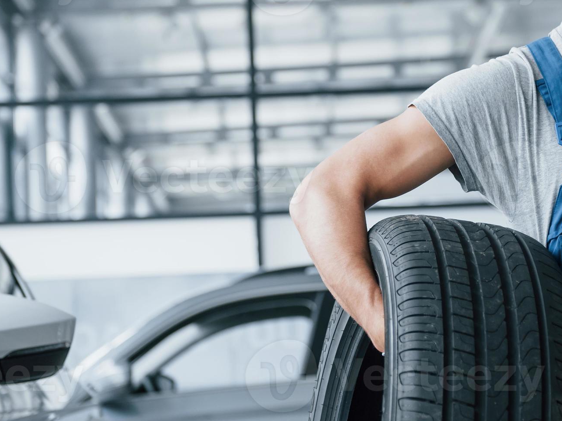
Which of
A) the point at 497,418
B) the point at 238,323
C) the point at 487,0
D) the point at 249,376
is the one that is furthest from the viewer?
the point at 487,0

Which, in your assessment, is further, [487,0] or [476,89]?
[487,0]

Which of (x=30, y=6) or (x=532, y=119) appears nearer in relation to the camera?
(x=532, y=119)

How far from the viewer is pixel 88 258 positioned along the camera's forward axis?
8228 mm

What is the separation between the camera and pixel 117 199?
8294 mm

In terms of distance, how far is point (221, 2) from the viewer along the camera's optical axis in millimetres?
8473

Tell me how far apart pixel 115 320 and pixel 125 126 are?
143cm

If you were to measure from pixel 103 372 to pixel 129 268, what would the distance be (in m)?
3.90

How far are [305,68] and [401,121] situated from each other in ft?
22.0

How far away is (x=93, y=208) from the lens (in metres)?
8.27

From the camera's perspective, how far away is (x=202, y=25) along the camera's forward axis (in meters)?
8.45

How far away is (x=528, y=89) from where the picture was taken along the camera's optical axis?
1797 millimetres

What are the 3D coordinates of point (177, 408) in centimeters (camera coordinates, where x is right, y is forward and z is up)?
(-40, 438, -76)

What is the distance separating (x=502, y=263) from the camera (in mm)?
1641

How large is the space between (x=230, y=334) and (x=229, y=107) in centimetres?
182

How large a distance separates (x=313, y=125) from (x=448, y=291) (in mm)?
6828

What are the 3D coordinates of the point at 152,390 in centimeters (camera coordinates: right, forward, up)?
(-51, 451, -72)

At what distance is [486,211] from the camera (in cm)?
821

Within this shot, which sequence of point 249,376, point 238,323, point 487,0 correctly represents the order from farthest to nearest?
point 487,0
point 249,376
point 238,323

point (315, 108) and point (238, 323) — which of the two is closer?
point (238, 323)

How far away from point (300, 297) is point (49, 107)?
4.52m

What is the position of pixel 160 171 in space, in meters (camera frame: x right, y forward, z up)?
(-0.88, 8.29, 0.29)

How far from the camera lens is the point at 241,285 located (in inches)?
174
